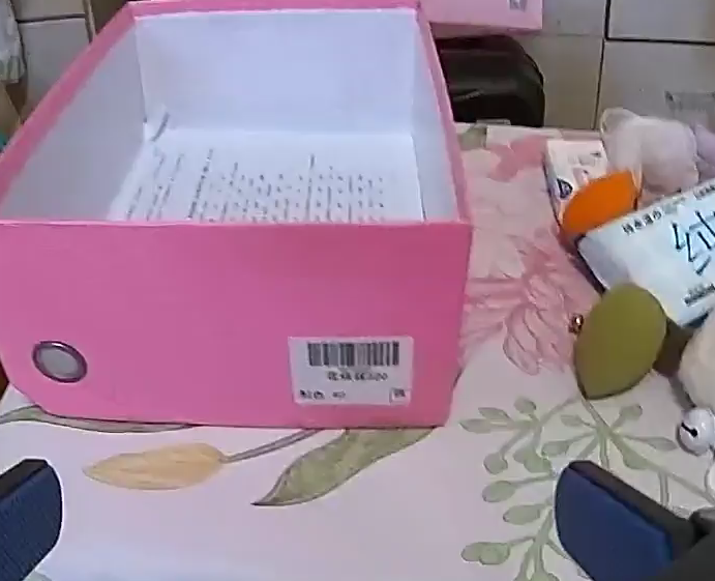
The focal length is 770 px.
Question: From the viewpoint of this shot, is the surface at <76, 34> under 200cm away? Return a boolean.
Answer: True

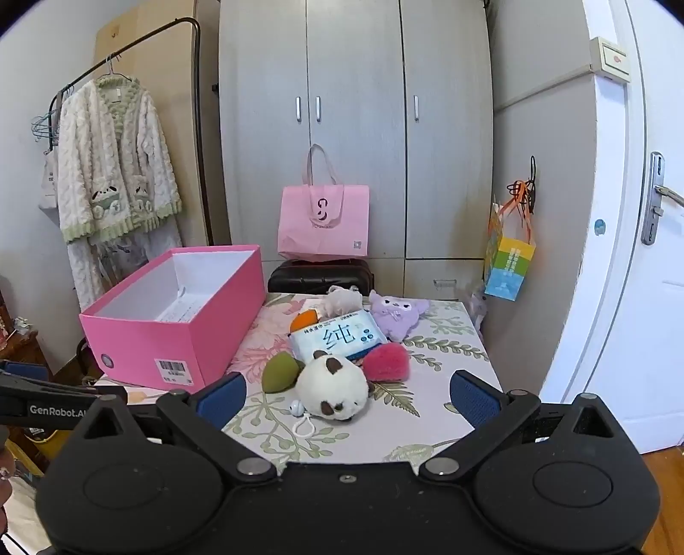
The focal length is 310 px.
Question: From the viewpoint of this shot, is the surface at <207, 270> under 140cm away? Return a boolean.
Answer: True

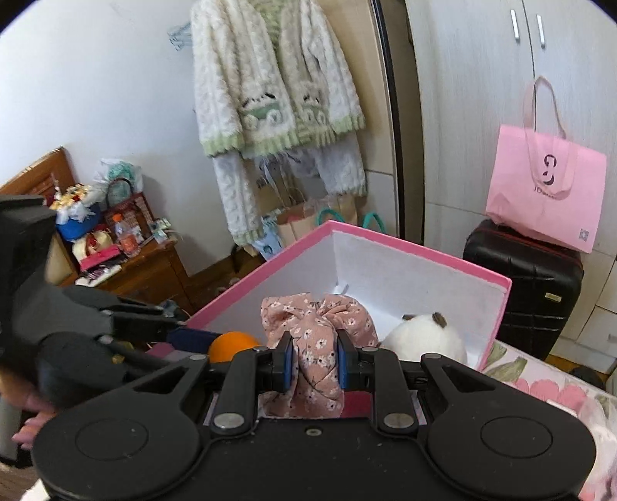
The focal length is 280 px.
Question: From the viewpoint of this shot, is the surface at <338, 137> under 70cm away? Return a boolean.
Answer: False

